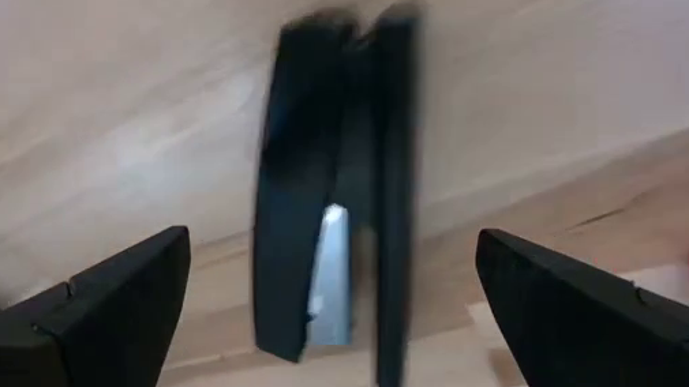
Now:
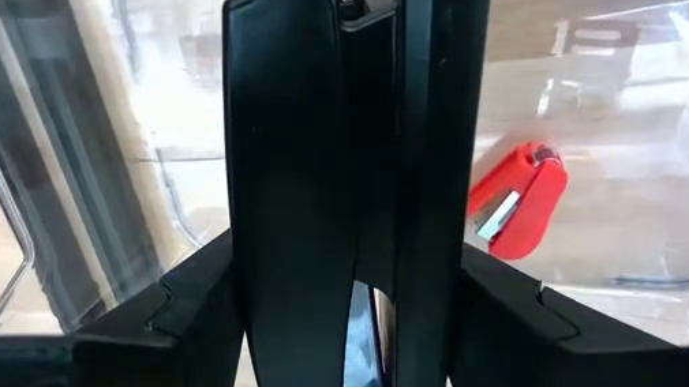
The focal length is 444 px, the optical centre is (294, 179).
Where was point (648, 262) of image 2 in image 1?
out of view
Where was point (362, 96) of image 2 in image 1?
moved
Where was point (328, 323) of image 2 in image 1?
moved
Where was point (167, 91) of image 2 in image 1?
out of view
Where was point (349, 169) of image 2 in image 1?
moved
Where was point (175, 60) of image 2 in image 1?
out of view
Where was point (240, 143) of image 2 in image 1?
moved
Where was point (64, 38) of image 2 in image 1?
out of view
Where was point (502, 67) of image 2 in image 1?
out of view
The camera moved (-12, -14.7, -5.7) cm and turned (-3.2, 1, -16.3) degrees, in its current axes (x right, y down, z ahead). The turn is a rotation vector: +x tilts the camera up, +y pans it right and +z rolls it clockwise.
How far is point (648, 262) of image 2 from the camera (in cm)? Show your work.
Match in image 1: out of view, so can't triangulate
Depth ~ 15.7 cm
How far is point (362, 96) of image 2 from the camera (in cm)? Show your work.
Match in image 1: it moved, so can't triangulate
Depth ~ 6.5 cm
